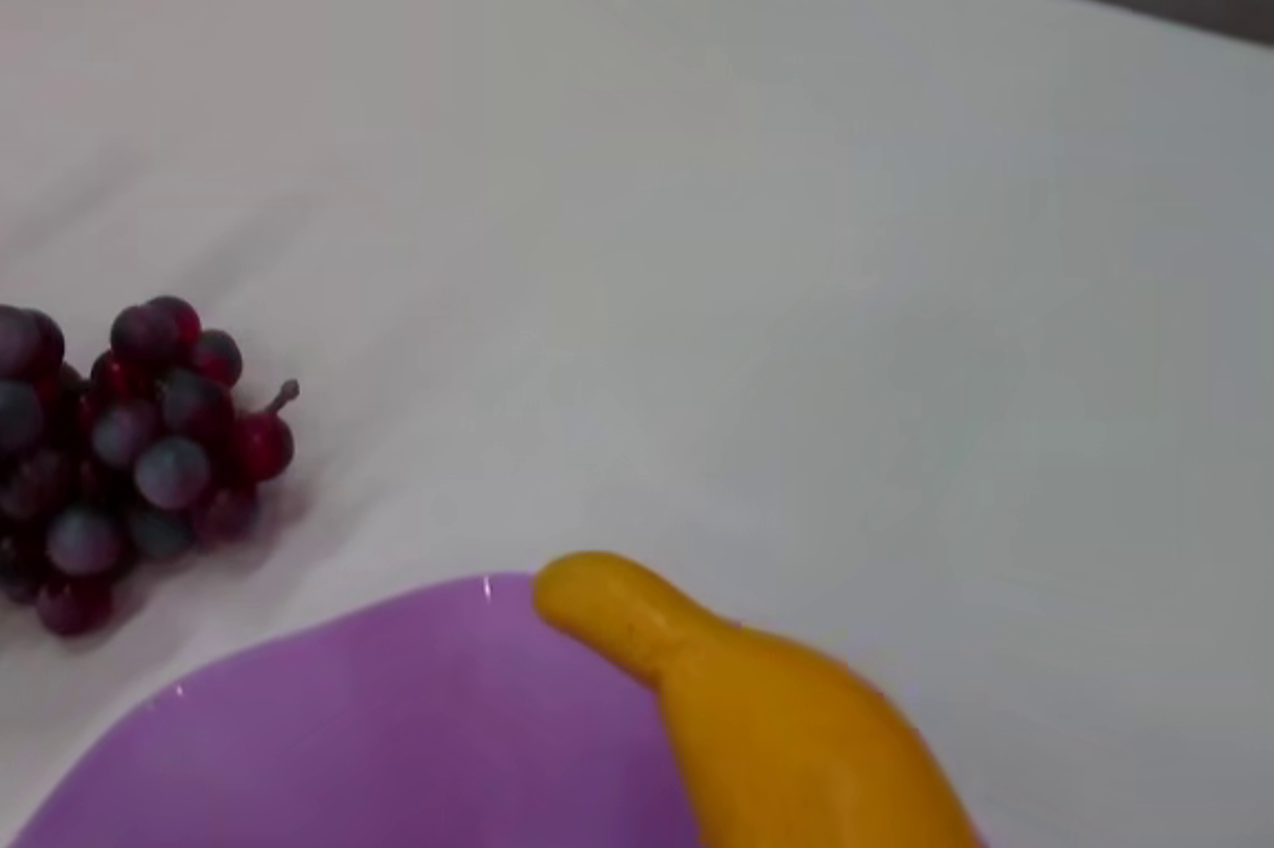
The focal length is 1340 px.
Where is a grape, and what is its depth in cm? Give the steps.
Pixel: (172, 471)
Edge pixels: (146, 499), (198, 447)
Span in pixels = √((198 - 146)² + (499 - 447)²) = 74 px
Actual span ≈ 1.8 cm
Depth = focal length × actual span / span in pixels = 1340 × 1.8 / 74 = 32.6 cm
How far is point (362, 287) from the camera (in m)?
0.454
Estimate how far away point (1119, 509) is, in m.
0.357
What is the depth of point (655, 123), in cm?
49.4
